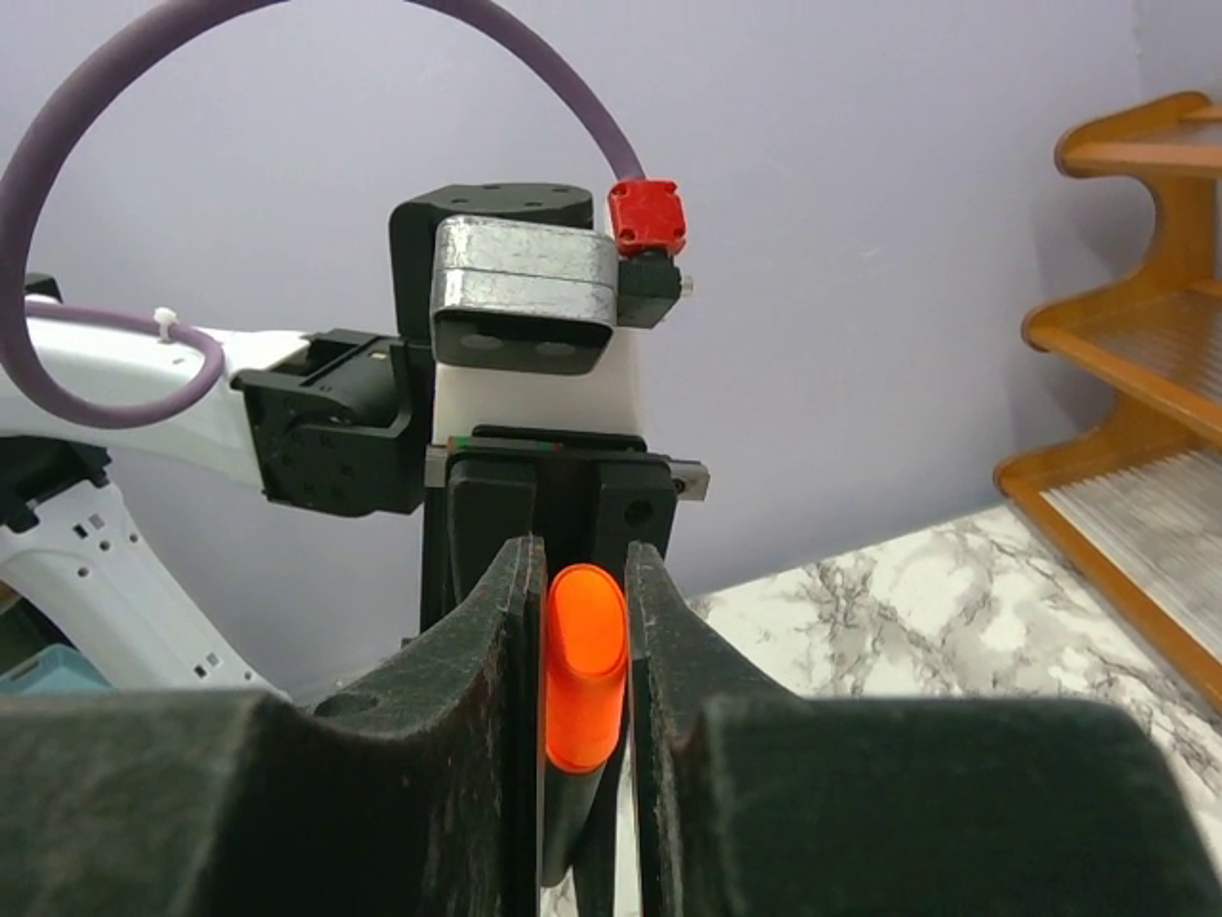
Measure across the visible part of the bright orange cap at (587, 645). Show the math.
True size ≈ 4.2 cm
Edges: (587, 564), (587, 770)
Apparent size = 770 − 564 = 206 px
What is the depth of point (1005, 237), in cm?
64.8
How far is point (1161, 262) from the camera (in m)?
0.602
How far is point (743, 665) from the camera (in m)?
0.085
